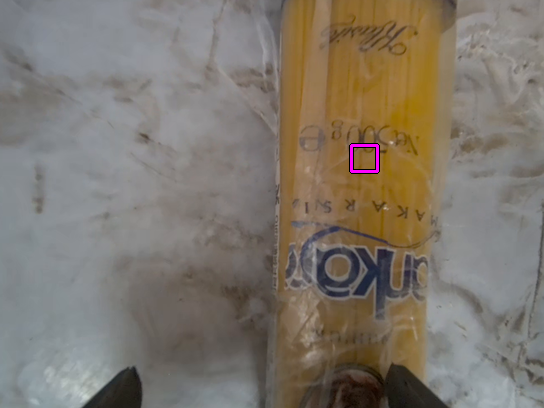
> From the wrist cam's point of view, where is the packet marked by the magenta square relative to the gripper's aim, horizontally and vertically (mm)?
right: 37, up: 63
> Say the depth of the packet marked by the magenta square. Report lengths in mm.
100
